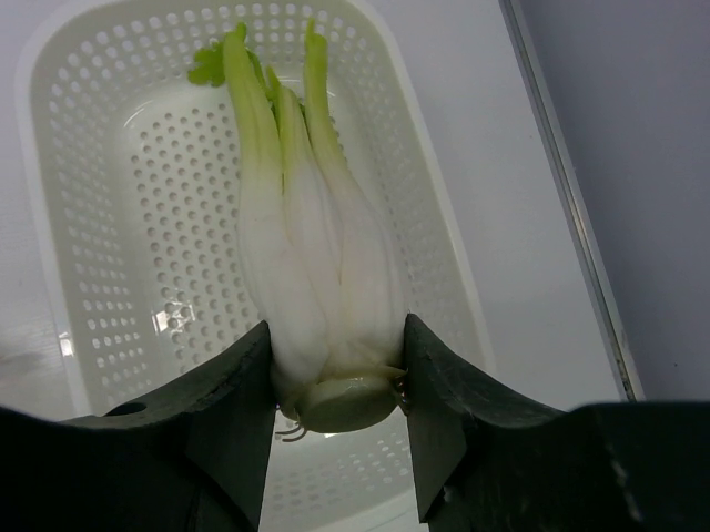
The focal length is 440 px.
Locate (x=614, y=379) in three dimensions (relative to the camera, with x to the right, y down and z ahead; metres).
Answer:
(0.231, 0.100, 0.391)

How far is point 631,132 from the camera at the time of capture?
37.1 centimetres

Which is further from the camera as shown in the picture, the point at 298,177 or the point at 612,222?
the point at 612,222

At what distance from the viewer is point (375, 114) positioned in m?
0.33

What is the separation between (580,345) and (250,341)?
13.96 inches

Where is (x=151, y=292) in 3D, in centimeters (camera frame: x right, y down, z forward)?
(-15.2, 1.7, 32.2)

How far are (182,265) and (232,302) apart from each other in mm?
46

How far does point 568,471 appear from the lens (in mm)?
40

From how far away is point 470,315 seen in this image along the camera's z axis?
28.1 centimetres

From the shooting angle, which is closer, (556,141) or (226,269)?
(226,269)

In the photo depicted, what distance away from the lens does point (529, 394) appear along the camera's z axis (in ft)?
1.22

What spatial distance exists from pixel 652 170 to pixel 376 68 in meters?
0.25

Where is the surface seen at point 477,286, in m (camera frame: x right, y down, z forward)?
(0.103, 0.015, 0.375)

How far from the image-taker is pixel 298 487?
32.4cm

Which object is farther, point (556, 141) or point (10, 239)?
point (556, 141)

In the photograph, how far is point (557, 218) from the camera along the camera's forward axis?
40.0 cm

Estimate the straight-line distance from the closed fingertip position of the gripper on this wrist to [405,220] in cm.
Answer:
19.2

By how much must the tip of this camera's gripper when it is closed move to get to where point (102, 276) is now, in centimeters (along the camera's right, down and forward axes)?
(-15.9, -1.4, 13.2)

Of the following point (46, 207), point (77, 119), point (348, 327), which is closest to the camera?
point (348, 327)

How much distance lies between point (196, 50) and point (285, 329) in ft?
0.92

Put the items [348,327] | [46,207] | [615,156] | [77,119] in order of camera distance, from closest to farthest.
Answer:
[348,327], [46,207], [77,119], [615,156]

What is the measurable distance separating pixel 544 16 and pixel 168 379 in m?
0.47

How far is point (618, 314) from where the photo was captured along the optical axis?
1.363ft

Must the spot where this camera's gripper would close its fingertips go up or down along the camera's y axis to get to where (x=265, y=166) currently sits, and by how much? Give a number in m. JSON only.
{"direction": "up", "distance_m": 0.054}

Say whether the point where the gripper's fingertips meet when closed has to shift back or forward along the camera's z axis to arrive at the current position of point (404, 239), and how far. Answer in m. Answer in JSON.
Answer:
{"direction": "forward", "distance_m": 0.189}

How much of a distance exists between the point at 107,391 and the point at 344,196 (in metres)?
0.20

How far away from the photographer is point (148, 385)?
295 mm
